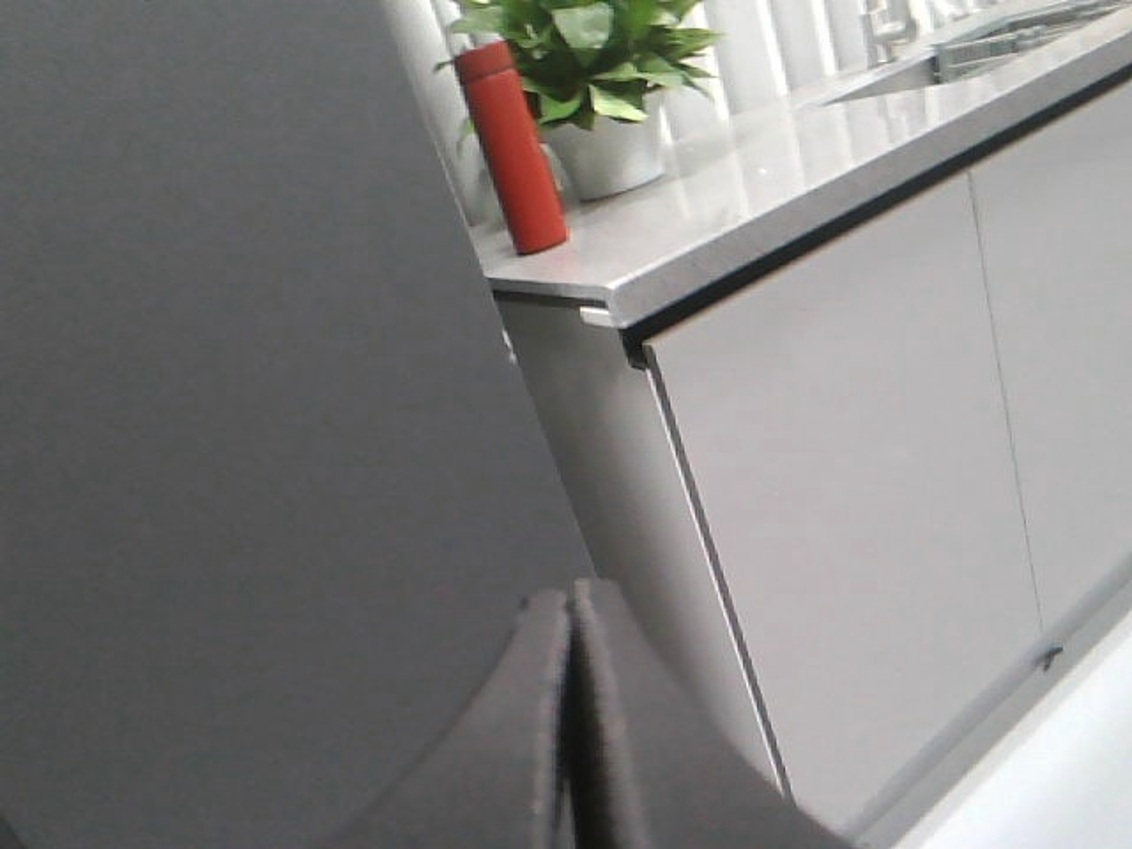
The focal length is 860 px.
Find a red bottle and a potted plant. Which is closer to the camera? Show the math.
Red bottle: at (515, 149), depth ≈ 112.0 cm
Potted plant: at (593, 73), depth ≈ 131.7 cm
Compare the depths: 112.0 < 131.7
Closer to the camera: red bottle
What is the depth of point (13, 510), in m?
0.464
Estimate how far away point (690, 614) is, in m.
1.025
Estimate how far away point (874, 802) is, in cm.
115.7
